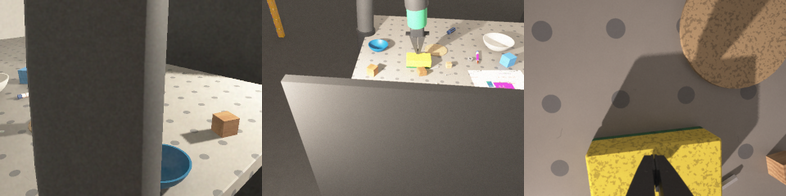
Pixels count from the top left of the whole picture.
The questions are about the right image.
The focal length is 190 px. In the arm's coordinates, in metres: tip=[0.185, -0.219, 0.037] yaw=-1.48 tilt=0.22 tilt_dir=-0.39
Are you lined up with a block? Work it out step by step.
Block: at (777, 165)
Spot straight below the gripper: (652, 161)
Offset right in the image ~ 0.116 m
Offset up in the image ~ -0.021 m
Image right, in the arm's axes = (cos(yaw), sin(yaw)) = (cos(-1.48), sin(-1.48)) = (0.091, -0.996)
Image up, in the arm's axes = (-sin(yaw), cos(yaw)) = (0.996, 0.091)
Move = offset right * image right + offset up * image up = 0.116 * (0.091, -0.996) + (-0.021) * (0.996, 0.091) = (-0.010, -0.117) m
Goal = tip + move = (0.185, -0.219) + (-0.010, -0.117) = (0.175, -0.336) m
Distance to move = sqrt((-0.010)**2 + (-0.117)**2) = 0.117 m
Lined up (within 0.02 m)? 0.117 >= 0.02, so no
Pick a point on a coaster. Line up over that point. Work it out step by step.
Coaster: at (734, 37)
Spot straight below the gripper: (652, 161)
Offset right in the image ~ 0.072 m
Offset up in the image ~ 0.089 m
Image right, in the arm's axes = (cos(yaw), sin(yaw)) = (cos(-1.48), sin(-1.48)) = (0.091, -0.996)
Image up, in the arm's axes = (-sin(yaw), cos(yaw)) = (0.996, 0.091)
Move = offset right * image right + offset up * image up = 0.072 * (0.091, -0.996) + 0.089 * (0.996, 0.091) = (0.095, -0.064) m
Goal = tip + move = (0.185, -0.219) + (0.095, -0.064) = (0.280, -0.283) m
Distance to move = sqrt(0.095**2 + (-0.064)**2) = 0.115 m
Lined up before moving (within 0.02 m)? 0.115 >= 0.02, so no
